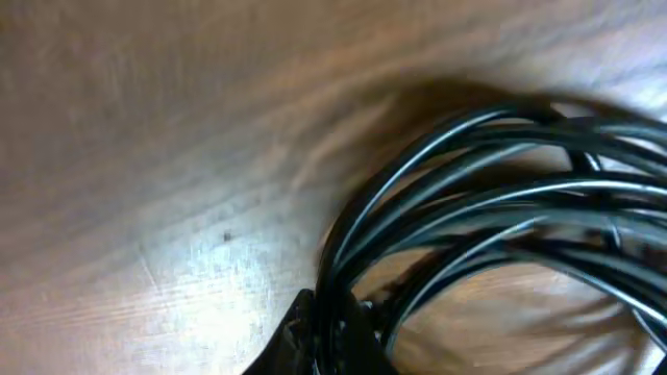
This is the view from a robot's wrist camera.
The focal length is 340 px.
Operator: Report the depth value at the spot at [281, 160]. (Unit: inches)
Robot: 3 inches.
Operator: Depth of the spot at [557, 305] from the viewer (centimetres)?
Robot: 10 centimetres.
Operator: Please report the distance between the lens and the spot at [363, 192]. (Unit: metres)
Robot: 0.08 metres.
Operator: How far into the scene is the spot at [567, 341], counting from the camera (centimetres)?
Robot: 10 centimetres.
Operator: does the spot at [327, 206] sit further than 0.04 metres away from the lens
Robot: Yes.
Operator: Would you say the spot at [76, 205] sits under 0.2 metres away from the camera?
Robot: Yes.
